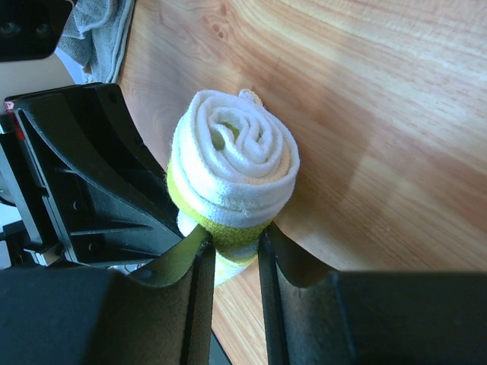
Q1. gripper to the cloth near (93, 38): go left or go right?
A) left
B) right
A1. A) left

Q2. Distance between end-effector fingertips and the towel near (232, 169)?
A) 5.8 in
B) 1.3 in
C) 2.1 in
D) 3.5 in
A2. C) 2.1 in

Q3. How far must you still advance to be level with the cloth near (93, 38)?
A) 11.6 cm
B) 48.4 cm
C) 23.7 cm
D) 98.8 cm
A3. C) 23.7 cm

